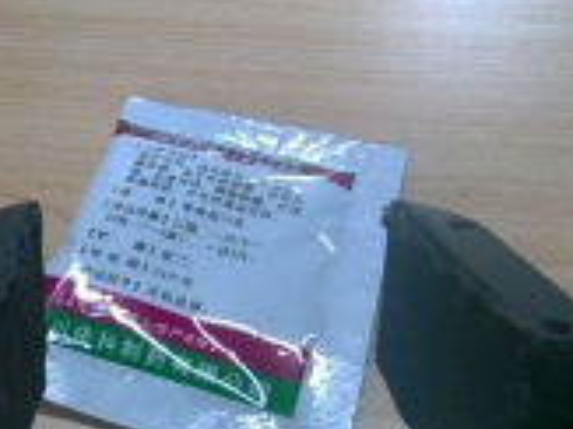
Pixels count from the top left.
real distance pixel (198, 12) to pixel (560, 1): 101 millimeters
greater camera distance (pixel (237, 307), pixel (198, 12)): pixel (198, 12)
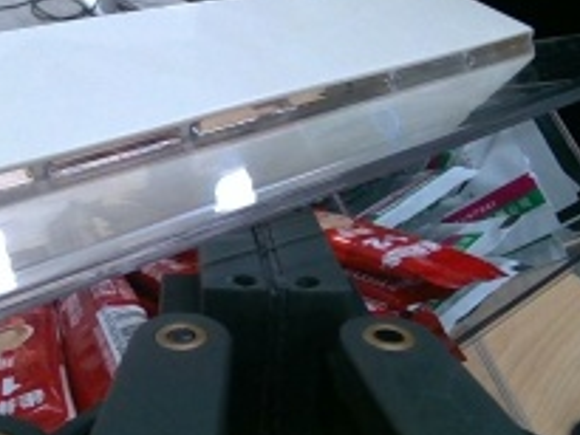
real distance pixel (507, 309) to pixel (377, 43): 106 millimeters
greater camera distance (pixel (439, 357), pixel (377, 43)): pixel (377, 43)
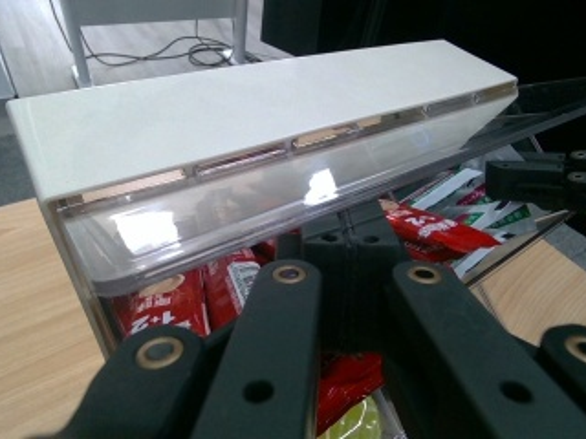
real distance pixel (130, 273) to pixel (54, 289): 355 millimeters
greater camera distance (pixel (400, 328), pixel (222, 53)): pixel (222, 53)
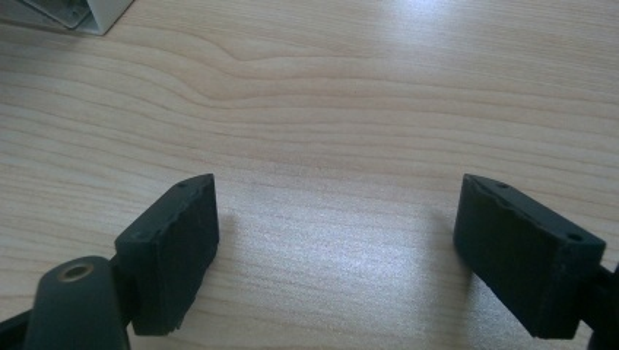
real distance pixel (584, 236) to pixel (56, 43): 211 millimeters
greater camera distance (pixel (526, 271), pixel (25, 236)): pixel (25, 236)
